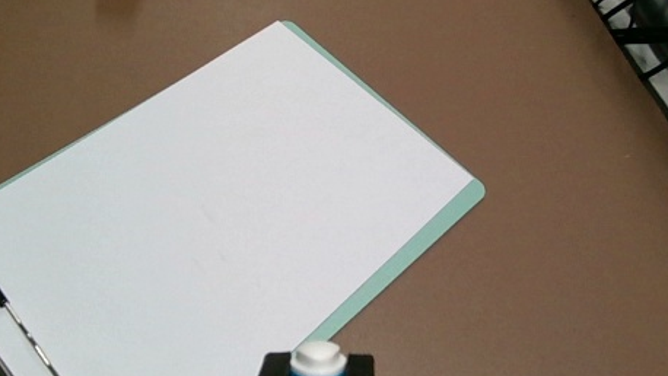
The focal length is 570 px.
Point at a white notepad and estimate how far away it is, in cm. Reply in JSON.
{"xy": [218, 228], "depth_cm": 37.0}
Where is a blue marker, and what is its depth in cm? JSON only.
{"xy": [318, 365], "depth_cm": 14.5}
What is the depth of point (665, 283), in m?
0.382
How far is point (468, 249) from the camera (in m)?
0.381
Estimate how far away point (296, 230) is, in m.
0.374
